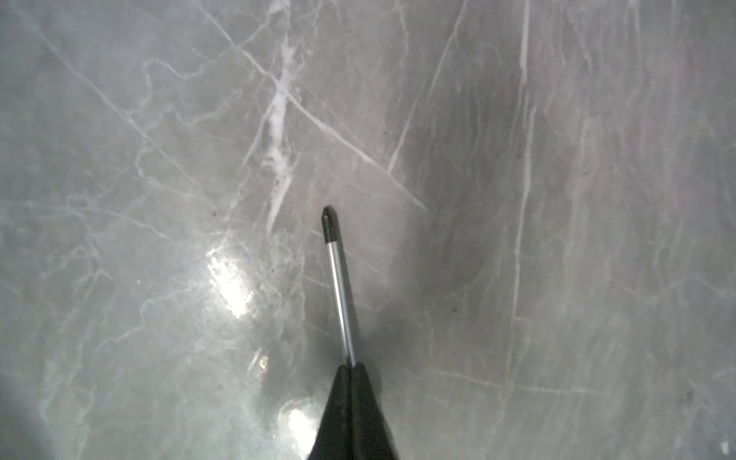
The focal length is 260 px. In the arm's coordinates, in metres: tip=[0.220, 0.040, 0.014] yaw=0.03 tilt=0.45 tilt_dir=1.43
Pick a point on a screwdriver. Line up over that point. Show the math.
Screwdriver: pixel (339, 286)
Spot straight below the gripper: (351, 367)
Offset right in the picture ≈ -0.005 m
Offset up in the picture ≈ 0.030 m
Picture right, in the arm's axes = (cos(yaw), sin(yaw)) = (cos(0.03), sin(0.03)) = (1.000, 0.030)
Picture up, in the arm's axes = (-sin(yaw), cos(yaw)) = (-0.030, 1.000)
Move = offset right · picture right + offset up · picture up = -0.005 · (1.000, 0.030) + 0.030 · (-0.030, 1.000) = (-0.006, 0.030) m
Goal = tip + move = (0.220, 0.040) + (-0.006, 0.030) = (0.214, 0.070) m
Length of the move = √((-0.006)² + 0.030²) = 0.031 m
Already lined up (within 0.02 m)? 0.031 ≥ 0.02, so no
